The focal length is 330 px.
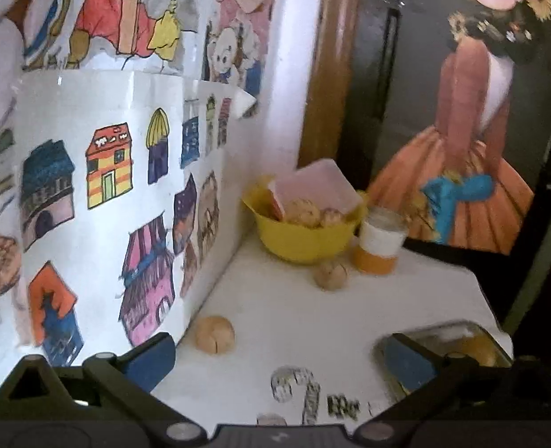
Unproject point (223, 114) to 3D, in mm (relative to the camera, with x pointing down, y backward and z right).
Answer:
(-133, -379, -62)

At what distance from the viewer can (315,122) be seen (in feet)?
2.016

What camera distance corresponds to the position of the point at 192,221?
328mm

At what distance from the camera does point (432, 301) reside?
0.508m

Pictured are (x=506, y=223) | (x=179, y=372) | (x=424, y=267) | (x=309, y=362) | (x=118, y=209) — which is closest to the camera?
(x=118, y=209)

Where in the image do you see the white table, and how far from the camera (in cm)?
(300,317), 44.2 cm

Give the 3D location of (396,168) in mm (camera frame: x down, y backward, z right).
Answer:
(-156, -855, 329)

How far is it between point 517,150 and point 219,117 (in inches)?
36.00

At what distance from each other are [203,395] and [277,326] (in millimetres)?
146

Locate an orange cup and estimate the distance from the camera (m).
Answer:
[380, 250], 0.535 m

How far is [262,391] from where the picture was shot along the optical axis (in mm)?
320

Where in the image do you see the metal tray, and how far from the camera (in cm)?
(433,333), 41.2 cm

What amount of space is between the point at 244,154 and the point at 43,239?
397 mm

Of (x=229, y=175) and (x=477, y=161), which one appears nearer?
(x=229, y=175)

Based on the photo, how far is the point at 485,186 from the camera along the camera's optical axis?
0.852 metres

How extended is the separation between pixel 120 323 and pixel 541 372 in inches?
10.13

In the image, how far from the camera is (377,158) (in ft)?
2.783

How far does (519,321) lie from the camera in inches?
37.50

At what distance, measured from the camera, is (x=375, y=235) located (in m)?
0.529

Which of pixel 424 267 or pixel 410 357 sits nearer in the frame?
pixel 410 357
